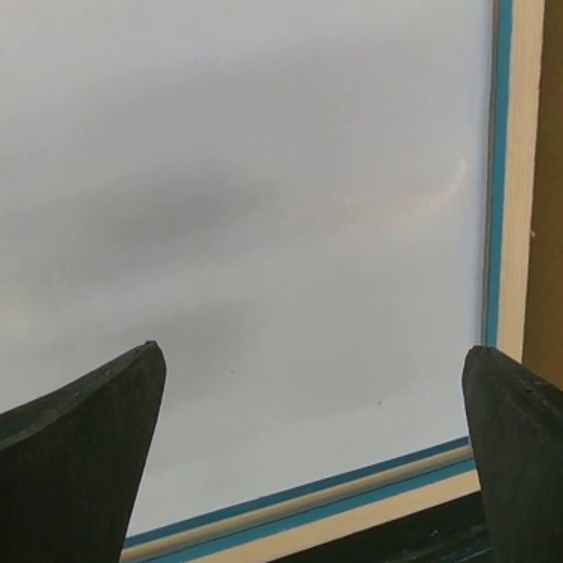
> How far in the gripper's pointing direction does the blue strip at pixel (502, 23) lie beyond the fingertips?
146 mm.
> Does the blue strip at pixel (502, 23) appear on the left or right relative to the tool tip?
Right.
